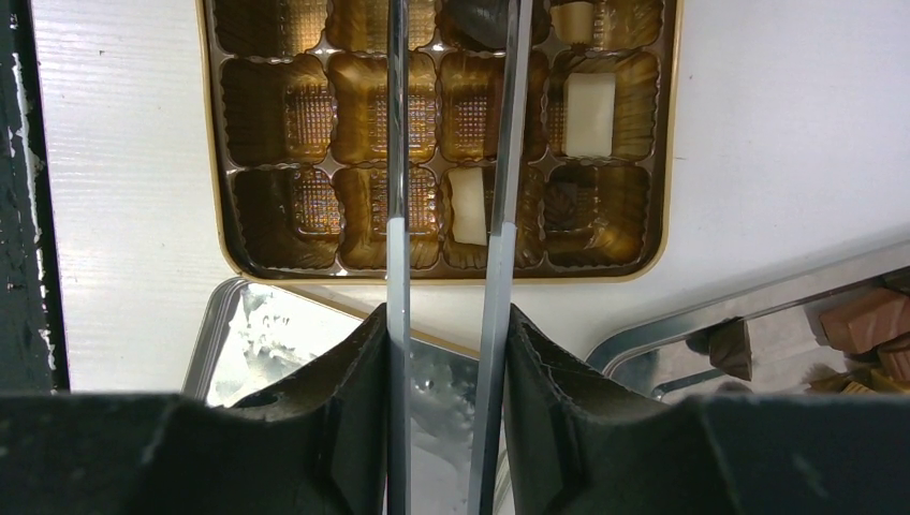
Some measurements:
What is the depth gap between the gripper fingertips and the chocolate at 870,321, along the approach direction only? 1.5 inches
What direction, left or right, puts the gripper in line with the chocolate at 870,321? Right
